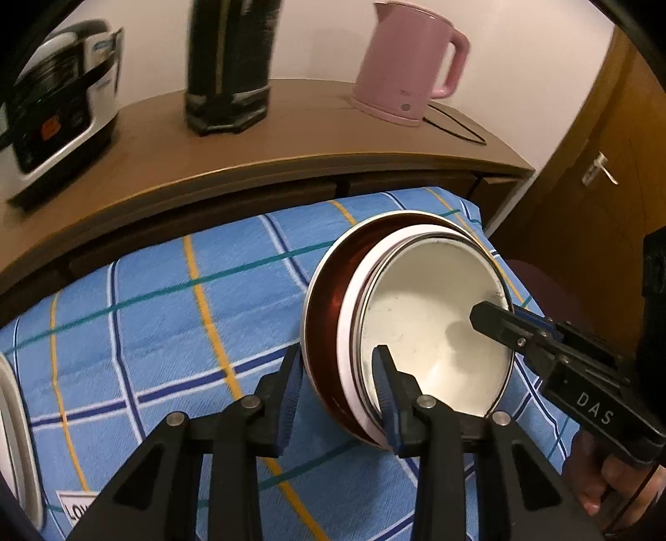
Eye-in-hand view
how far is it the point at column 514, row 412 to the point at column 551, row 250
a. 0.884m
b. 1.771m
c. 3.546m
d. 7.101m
a
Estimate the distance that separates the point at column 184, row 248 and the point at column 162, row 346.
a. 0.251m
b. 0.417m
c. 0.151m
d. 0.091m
d
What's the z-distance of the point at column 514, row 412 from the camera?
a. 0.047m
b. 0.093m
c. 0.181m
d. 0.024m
c
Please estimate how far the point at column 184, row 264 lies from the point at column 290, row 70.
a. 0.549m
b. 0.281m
a
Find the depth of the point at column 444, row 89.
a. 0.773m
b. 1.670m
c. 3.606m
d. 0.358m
d
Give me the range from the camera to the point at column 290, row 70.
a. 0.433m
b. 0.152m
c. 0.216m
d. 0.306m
a
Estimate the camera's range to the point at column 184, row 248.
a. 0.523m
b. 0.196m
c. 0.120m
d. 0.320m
b
